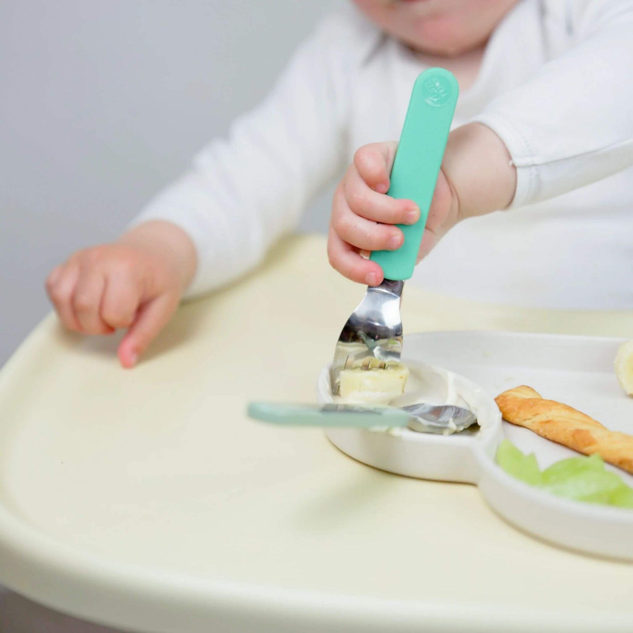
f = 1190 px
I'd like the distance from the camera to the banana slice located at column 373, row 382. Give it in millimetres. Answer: 458 mm from the camera.
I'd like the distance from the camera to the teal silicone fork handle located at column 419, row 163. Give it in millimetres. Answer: 475 mm from the camera.
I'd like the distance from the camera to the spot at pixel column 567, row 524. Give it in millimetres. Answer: 393 mm from the camera.
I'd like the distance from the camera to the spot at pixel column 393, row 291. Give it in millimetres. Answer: 484 mm from the camera.
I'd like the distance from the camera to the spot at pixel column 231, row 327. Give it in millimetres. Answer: 609 mm from the camera.
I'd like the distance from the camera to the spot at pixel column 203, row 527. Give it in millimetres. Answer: 415 mm from the camera.
